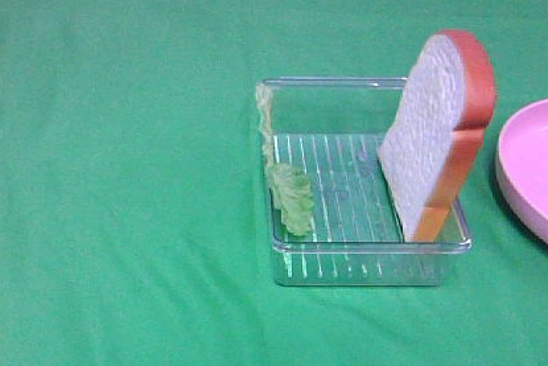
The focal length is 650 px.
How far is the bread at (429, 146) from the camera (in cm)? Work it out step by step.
True span ≈ 13.5 cm
Edges: (400, 218), (474, 38)
Apparent span = √((474 − 400)² + (218 − 38)²) = 195 px
Depth = focal length × true span ÷ apparent span = 650 × 13.5 ÷ 195 = 45.0 cm
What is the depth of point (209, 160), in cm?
55.0
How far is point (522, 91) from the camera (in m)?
0.63
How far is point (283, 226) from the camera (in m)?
0.49
